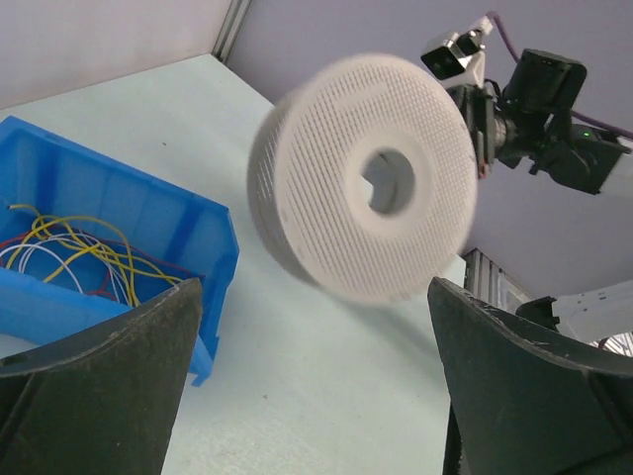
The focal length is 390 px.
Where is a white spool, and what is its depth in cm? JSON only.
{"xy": [374, 118], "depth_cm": 29.5}
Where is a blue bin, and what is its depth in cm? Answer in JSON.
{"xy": [49, 172], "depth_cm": 36.4}
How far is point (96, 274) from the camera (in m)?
0.395
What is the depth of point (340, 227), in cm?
29.0
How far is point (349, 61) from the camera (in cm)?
28.4
